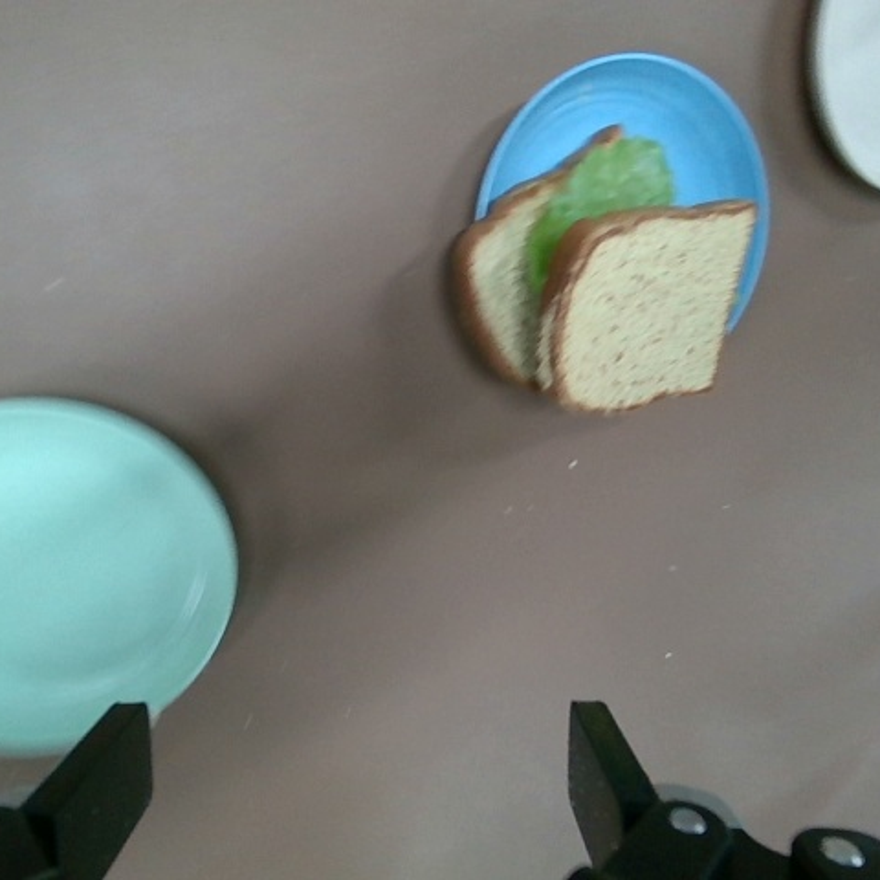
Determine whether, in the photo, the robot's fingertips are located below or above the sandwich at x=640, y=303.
Below.
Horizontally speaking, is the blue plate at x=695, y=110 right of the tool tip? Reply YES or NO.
YES.
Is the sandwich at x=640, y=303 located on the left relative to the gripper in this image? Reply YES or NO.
NO.
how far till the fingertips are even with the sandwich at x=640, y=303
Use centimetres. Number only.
22.7
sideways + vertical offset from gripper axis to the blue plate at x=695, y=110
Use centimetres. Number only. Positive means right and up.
(18.7, 24.5)
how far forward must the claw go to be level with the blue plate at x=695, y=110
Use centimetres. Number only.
29.2
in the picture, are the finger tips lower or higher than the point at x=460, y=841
Higher.
